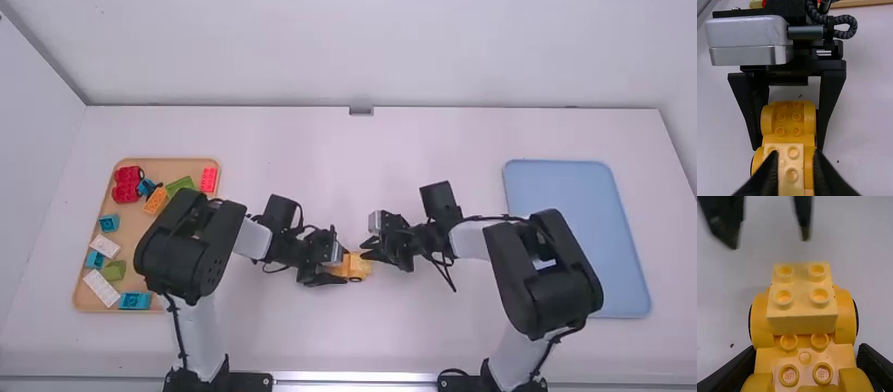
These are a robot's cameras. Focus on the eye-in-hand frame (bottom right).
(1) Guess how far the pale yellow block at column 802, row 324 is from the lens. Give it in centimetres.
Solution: ~7.6cm
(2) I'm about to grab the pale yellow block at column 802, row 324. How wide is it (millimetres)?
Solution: ~32mm
